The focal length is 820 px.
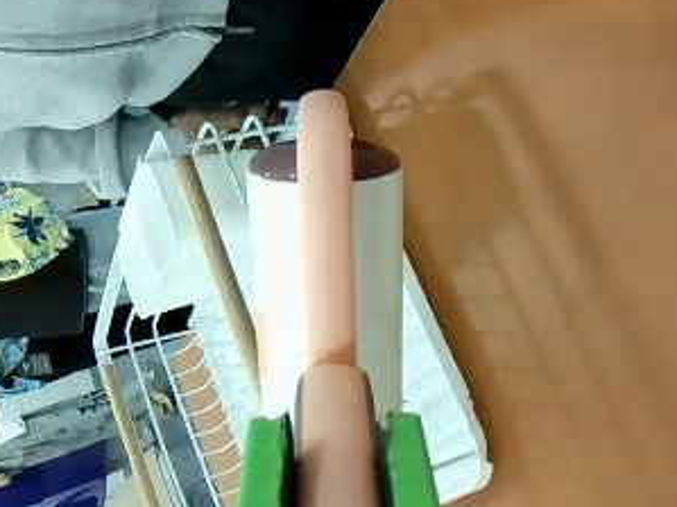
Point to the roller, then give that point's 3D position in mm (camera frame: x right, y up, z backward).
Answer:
(324, 261), at (-3, -2, -195)

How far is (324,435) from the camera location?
6.34 inches

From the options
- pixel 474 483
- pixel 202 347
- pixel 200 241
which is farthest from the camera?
pixel 202 347

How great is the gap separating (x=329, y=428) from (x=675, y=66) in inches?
11.24

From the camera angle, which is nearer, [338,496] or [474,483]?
[338,496]

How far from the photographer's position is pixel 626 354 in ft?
1.389

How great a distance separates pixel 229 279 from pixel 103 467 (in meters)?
4.331

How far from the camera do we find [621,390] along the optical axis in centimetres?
43.0

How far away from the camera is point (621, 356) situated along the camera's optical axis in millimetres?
426

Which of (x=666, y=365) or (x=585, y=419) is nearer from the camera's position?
(x=666, y=365)

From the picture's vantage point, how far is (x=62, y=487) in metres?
4.279

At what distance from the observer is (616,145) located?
1.322 feet

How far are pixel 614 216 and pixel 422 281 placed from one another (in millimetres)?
186

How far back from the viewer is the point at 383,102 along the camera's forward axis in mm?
574

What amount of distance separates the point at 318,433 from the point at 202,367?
0.853 m

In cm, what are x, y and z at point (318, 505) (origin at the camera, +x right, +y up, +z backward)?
(-0.4, -4.6, -14.3)

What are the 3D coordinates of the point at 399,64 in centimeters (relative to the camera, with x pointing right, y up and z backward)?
(4.2, 13.0, -55.0)

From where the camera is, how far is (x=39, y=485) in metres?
4.214
